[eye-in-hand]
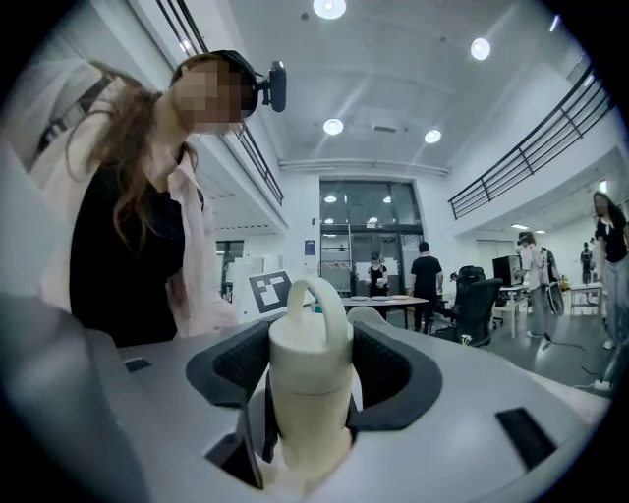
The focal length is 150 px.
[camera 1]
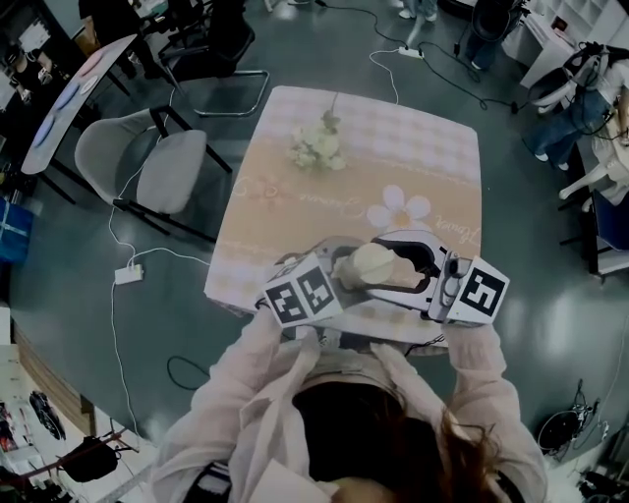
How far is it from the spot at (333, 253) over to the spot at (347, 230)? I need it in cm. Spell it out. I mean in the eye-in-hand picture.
eighty-six centimetres
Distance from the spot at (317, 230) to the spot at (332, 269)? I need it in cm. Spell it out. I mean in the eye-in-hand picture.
one hundred thirty-one centimetres
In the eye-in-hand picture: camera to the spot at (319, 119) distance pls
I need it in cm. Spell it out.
three hundred forty-five centimetres
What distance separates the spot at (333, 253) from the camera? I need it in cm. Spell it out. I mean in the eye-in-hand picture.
four hundred fifty-three centimetres
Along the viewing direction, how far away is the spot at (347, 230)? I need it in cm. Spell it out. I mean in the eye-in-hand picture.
four hundred sixty-four centimetres
